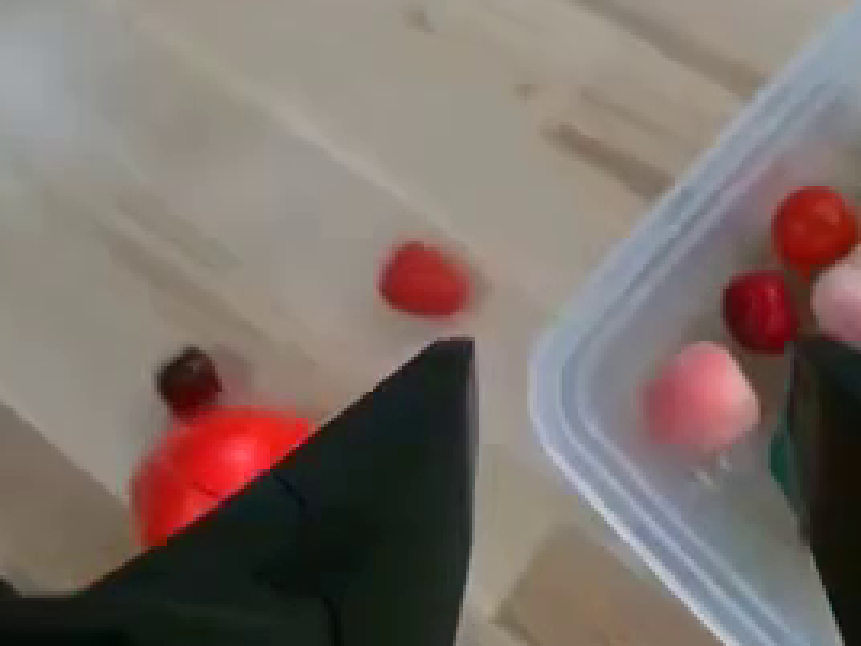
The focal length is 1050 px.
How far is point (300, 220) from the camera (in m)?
0.353
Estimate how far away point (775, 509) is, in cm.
30.9
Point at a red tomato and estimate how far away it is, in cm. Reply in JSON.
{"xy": [817, 229], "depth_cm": 29.7}
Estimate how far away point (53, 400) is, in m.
0.358
